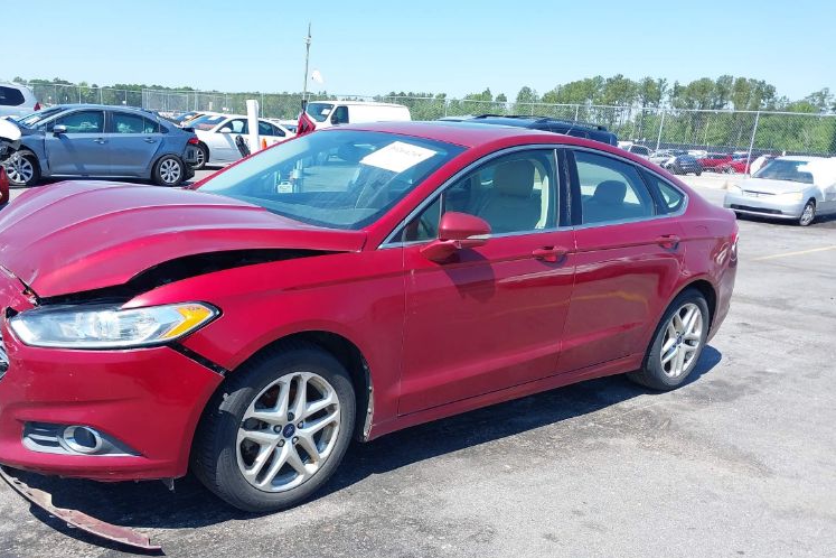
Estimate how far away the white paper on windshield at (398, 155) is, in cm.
428.5
